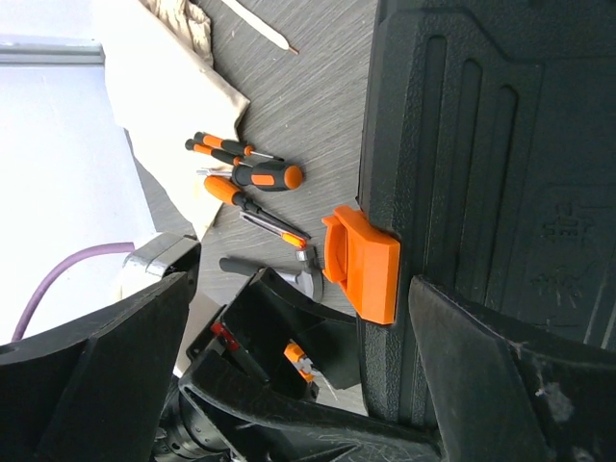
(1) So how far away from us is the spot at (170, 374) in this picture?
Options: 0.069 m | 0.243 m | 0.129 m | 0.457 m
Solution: 0.129 m
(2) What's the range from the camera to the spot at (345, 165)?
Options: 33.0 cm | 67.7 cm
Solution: 33.0 cm
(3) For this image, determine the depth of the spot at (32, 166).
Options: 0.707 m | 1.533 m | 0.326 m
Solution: 0.707 m
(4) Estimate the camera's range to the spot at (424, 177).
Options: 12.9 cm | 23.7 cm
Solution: 12.9 cm
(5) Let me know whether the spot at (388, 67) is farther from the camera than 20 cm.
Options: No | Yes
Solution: No
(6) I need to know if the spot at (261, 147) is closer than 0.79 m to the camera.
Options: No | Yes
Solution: Yes
